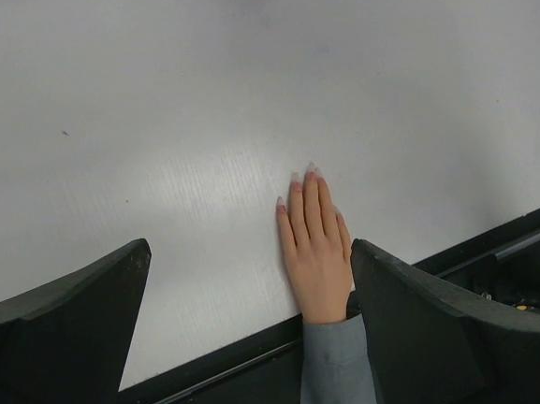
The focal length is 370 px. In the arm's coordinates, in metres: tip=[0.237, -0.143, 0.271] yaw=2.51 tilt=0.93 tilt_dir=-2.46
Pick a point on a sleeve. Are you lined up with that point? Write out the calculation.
Sleeve: pixel (337, 383)
Spot straight below the gripper: (174, 218)
Gap right in the image ≈ 0.174 m
Gap up in the image ≈ -0.186 m
Image right, in the arm's axes = (cos(yaw), sin(yaw)) = (cos(2.51), sin(2.51)) = (-0.807, 0.590)
Image up, in the arm's axes = (-sin(yaw), cos(yaw)) = (-0.590, -0.807)
Move = gap right · image right + gap up · image up = 0.174 · (-0.807, 0.590) + (-0.186) · (-0.590, -0.807) = (-0.031, 0.253) m
New position = tip + move = (0.237, -0.143) + (-0.031, 0.253) = (0.206, 0.110) m
Length of the move = √((-0.031)² + 0.253²) = 0.255 m
Lined up (within 0.02 m)? 0.255 ≥ 0.02, so no
